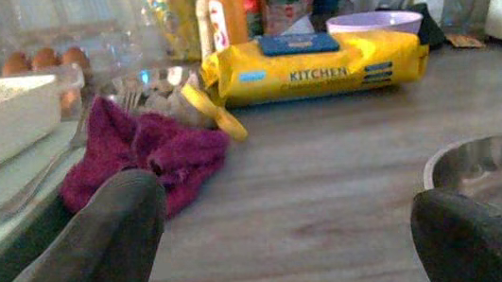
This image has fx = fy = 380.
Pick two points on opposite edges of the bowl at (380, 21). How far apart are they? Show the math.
True size ~ 13.7 cm
Endpoints: (327, 21), (421, 22)
Apparent size = sqrt((421 - 327)**2 + (22 - 21)**2) = 94 px
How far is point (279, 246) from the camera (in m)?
0.228
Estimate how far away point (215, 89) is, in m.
0.412
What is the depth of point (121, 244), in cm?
7.1
